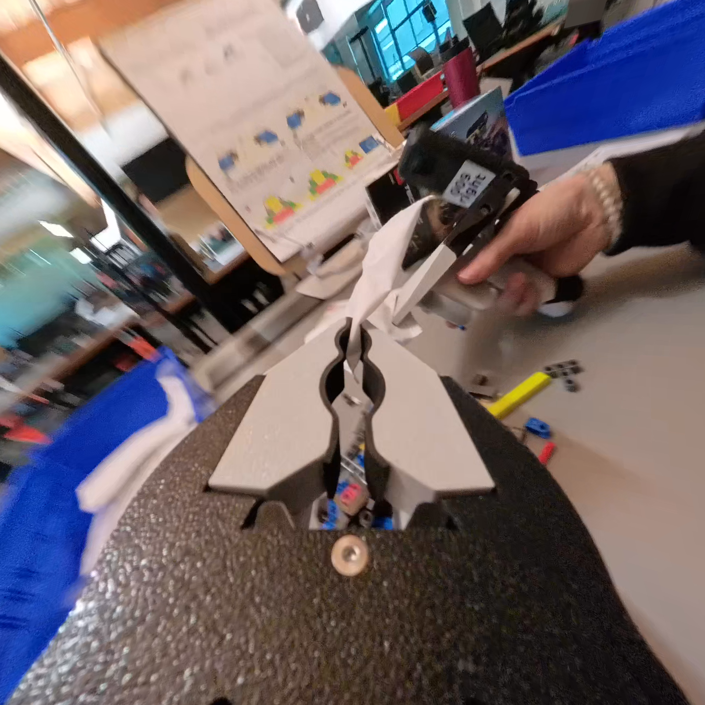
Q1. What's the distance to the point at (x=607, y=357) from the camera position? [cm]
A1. 21.8 centimeters

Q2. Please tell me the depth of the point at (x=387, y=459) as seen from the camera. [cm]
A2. 7.0 centimeters

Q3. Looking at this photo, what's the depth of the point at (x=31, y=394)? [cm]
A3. 131.1 centimeters

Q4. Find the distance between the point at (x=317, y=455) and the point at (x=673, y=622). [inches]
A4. 7.0 inches

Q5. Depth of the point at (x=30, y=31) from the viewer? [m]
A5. 3.313 meters

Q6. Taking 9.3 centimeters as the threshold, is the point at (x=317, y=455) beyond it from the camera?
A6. no

